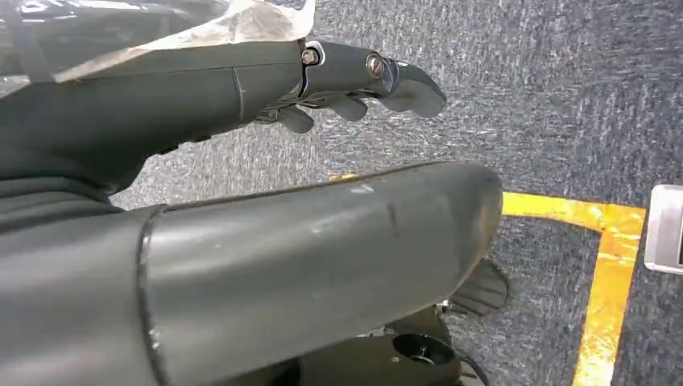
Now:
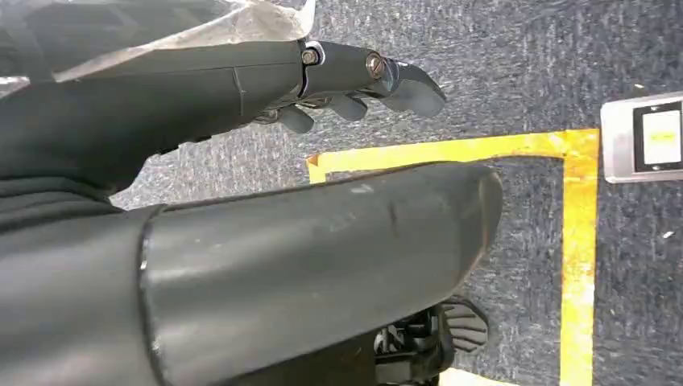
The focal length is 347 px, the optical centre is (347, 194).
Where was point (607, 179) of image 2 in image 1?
[646, 265]
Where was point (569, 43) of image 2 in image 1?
[629, 116]
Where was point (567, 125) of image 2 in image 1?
[611, 199]
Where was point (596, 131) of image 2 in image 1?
[642, 211]
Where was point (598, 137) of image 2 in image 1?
[643, 218]
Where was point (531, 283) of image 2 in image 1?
[543, 356]
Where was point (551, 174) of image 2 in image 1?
[584, 245]
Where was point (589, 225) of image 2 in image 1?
[618, 308]
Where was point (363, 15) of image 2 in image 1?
[416, 46]
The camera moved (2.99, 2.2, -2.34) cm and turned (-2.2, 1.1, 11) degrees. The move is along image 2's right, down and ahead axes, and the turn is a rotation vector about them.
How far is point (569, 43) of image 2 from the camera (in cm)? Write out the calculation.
In image 1: (629, 116)
Lens distortion: small
Without the rotation = (629, 116) rotated by (2.2, -1.1, -11) degrees = (600, 51)
Shift in x = 600 − 569 = 31 px
Pixels from centre = 600 − 347 = 253 px
Depth = (focal length × move right − pixels from centre × move ahead) / shift = (347 × 2.99 − 253 × (-2.34)) / 31 = (1037.53 − (-592.02)) / 31 = 1629.55 / 31 = 52.6 cm
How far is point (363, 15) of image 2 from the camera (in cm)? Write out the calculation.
In image 1: (416, 46)
Lens distortion: small
Without the rotation = (416, 46) rotated by (2.2, -1.1, -11) degrees = (379, 20)
Shift in x = 379 − 363 = 16 px
Pixels from centre = 379 − 347 = 32 px
Depth = (focal length × move right − pixels from centre × move ahead) / shift = (347 × 2.99 − 32 × (-2.34)) / 16 = (1037.53 − (-74.88)) / 16 = 1112.41 / 16 = 69.5 cm
